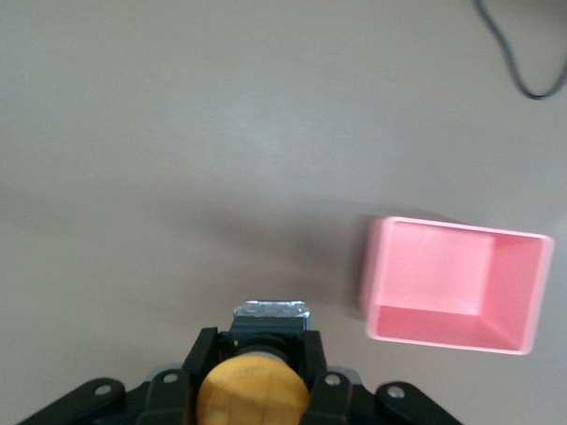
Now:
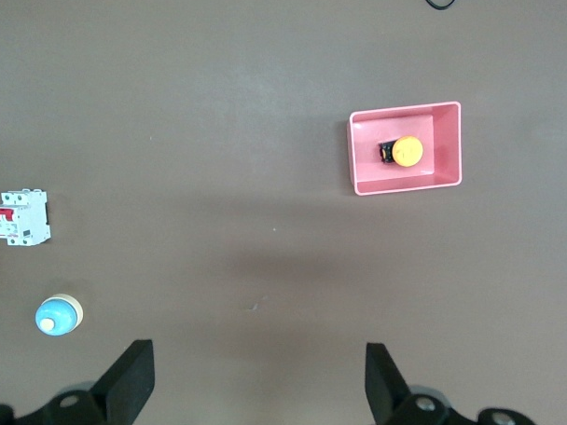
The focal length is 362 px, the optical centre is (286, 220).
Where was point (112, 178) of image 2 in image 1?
[20, 216]
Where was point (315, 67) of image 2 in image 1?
[347, 133]
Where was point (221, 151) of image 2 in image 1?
[187, 216]
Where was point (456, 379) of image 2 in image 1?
out of view
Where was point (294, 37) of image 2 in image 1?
[327, 86]
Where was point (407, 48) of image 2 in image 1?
[479, 139]
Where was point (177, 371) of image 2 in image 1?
out of view
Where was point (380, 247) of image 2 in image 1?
hidden
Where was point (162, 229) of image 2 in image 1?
[76, 305]
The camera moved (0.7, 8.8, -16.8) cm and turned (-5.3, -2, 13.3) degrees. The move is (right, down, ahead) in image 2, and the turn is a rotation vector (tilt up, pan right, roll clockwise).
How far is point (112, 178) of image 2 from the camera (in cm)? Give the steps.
In image 1: (20, 216)
Lens distortion: small
Without the rotation = (20, 216) rotated by (5.3, 2, -13.3) degrees = (42, 242)
Parallax in x = 42 − 112 = -70 px
Pixels from centre = 42 − 286 = -244 px
Depth = (focal length × move right − pixels from centre × move ahead) / parallax = (362 × 0.7 − (-244) × (-16.8)) / (-70) = (253.4 − 4099.2) / (-70) = -3845.8 / (-70) = 54.9 cm
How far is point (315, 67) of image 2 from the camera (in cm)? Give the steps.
In image 1: (347, 133)
Lens distortion: small
Without the rotation = (347, 133) rotated by (5.3, 2, -13.3) degrees = (336, 83)
Parallax in x = 336 − 315 = 21 px
Pixels from centre = 336 − 286 = 50 px
Depth = (focal length × move right − pixels from centre × move ahead) / parallax = (362 × 0.7 − 50 × (-16.8)) / 21 = (253.4 − (-840)) / 21 = 1093.4 / 21 = 52.1 cm
